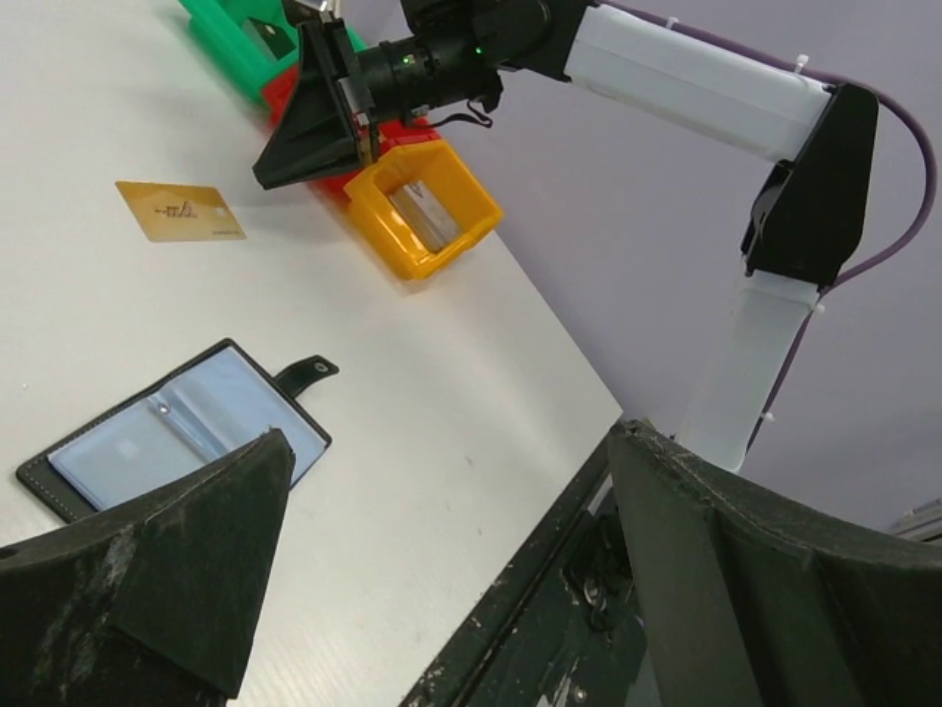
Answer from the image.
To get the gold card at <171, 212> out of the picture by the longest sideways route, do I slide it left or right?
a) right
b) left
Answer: a) right
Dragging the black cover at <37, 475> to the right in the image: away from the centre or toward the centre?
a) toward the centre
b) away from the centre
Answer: a) toward the centre
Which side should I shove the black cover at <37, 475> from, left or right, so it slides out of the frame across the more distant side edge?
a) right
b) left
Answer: b) left
